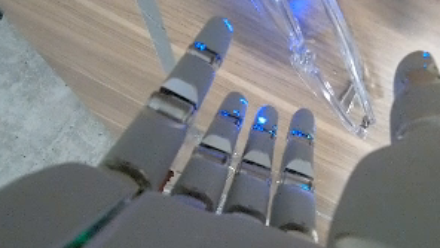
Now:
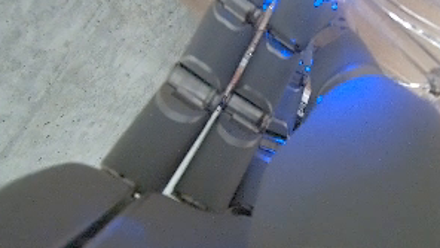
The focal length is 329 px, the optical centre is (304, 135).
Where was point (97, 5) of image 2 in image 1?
[28, 167]
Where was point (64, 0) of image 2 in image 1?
out of view
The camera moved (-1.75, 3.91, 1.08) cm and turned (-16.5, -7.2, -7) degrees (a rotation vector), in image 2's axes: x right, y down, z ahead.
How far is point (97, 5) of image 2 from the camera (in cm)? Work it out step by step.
Same point in image 1: (28, 167)
Lens distortion: small, but non-square pixels can throw off triangulation
Depth by eye ≈ 53.1 cm
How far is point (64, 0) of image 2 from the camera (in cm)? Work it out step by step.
Same point in image 1: out of view, so can't triangulate
Depth by eye ≈ 47.1 cm
